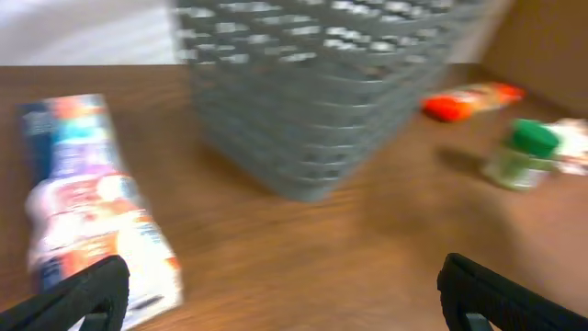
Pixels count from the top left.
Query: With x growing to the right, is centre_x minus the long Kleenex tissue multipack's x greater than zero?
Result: Yes
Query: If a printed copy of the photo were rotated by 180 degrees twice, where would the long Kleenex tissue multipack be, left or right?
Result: Left
